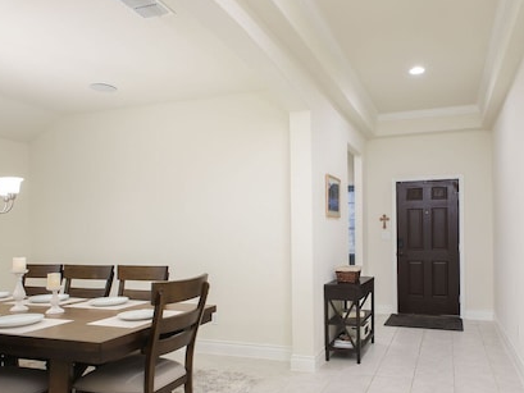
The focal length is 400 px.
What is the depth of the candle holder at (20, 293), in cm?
273.0
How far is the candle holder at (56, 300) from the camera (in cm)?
255.7
